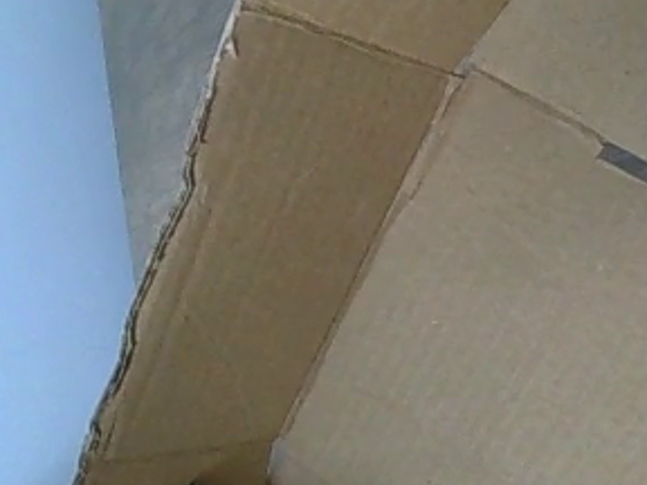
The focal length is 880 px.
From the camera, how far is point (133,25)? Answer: ~0.653 m
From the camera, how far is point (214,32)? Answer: ~0.510 m
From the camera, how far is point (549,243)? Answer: ~0.205 m
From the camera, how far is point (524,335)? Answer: ~0.210 m
